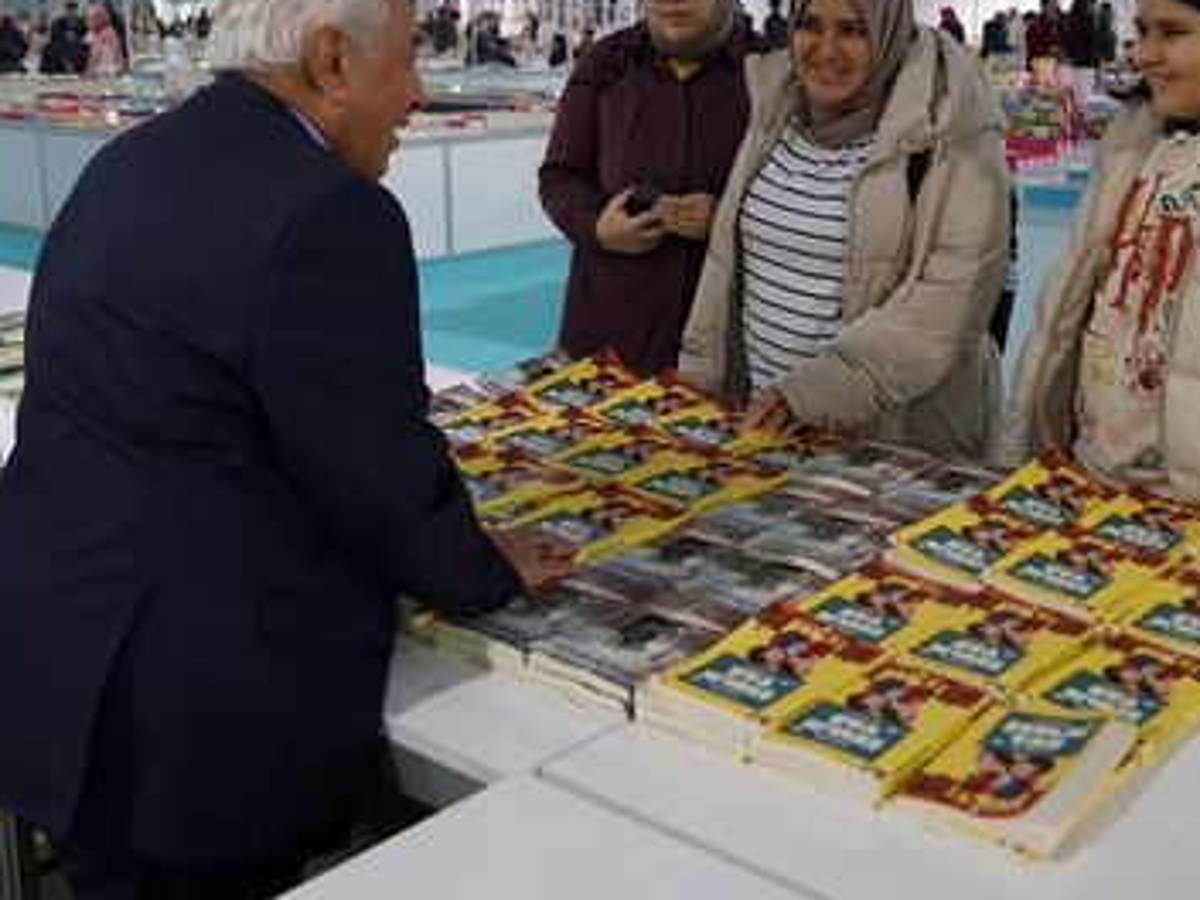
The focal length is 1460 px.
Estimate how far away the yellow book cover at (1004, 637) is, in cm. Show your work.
Edge pixels: (891, 650), (1093, 630)
True span ≈ 20.8 cm
Span in pixels = √((1093 − 891)² + (650 − 630)²) = 203 px
Distance = focal length × true span / span in pixels = 1460 × 20.8 / 203 = 149.6 cm
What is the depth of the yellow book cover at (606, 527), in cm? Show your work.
Edge pixels: (506, 524), (685, 514)
True span ≈ 22.9 cm
Span in pixels = √((685 − 506)² + (524 − 514)²) = 179 px
Distance = focal length × true span / span in pixels = 1460 × 22.9 / 179 = 186.8 cm
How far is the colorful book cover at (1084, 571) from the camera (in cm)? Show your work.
Edge pixels: (983, 580), (1162, 565)
True span ≈ 20.3 cm
Span in pixels = √((1162 − 983)² + (580 − 565)²) = 180 px
Distance = focal length × true span / span in pixels = 1460 × 20.3 / 180 = 164.7 cm
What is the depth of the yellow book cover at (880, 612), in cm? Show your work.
Edge pixels: (793, 605), (968, 595)
True span ≈ 18.8 cm
Span in pixels = √((968 − 793)² + (605 − 595)²) = 175 px
Distance = focal length × true span / span in pixels = 1460 × 18.8 / 175 = 156.8 cm
